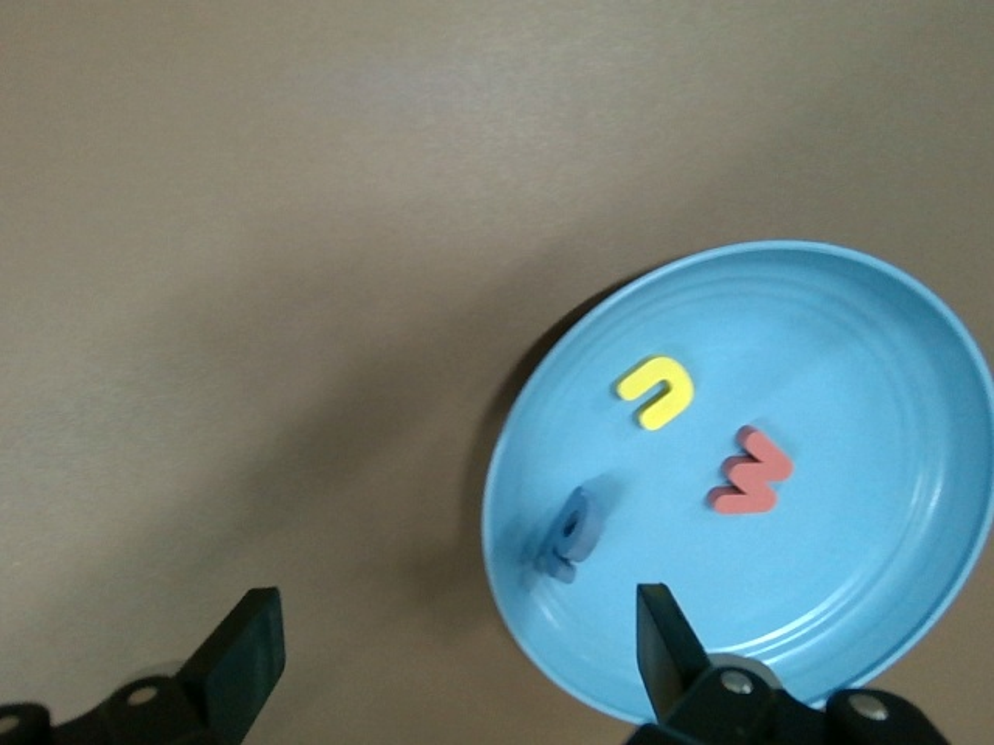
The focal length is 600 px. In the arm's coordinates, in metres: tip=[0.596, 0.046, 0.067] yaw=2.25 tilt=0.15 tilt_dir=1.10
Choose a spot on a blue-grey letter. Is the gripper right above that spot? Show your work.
Blue-grey letter: at (575, 530)
Going straight down, the gripper lands at: (459, 483)
Error right in the image ≈ 0.042 m
Error up in the image ≈ -0.012 m
Image right, in the arm's axes = (cos(yaw), sin(yaw)) = (cos(2.25), sin(2.25)) = (-0.628, 0.778)
Image up, in the arm's axes = (-sin(yaw), cos(yaw)) = (-0.778, -0.628)
Move = error right × image right + error up × image up = 0.042 × (-0.628, 0.778) + (-0.012) × (-0.778, -0.628) = (-0.017, 0.040) m
Goal = tip + move = (0.596, 0.046) + (-0.017, 0.040) = (0.579, 0.086) m
Length of the move = √((-0.017)² + 0.040²) = 0.043 m
Lined up (within 0.02 m)? 0.043 ≥ 0.02, so no
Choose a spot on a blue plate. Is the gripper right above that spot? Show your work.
Blue plate: at (870, 526)
Going straight down, the gripper lands at: (459, 483)
Error right in the image ≈ 0.169 m
Error up in the image ≈ -0.026 m
Image right, in the arm's axes = (cos(yaw), sin(yaw)) = (cos(2.25), sin(2.25)) = (-0.628, 0.778)
Image up, in the arm's axes = (-sin(yaw), cos(yaw)) = (-0.778, -0.628)
Move = error right × image right + error up × image up = 0.169 × (-0.628, 0.778) + (-0.026) × (-0.778, -0.628) = (-0.086, 0.148) m
Goal = tip + move = (0.596, 0.046) + (-0.086, 0.148) = (0.510, 0.194) m
Length of the move = √((-0.086)² + 0.148²) = 0.171 m
Lined up (within 0.02 m)? 0.171 ≥ 0.02, so no
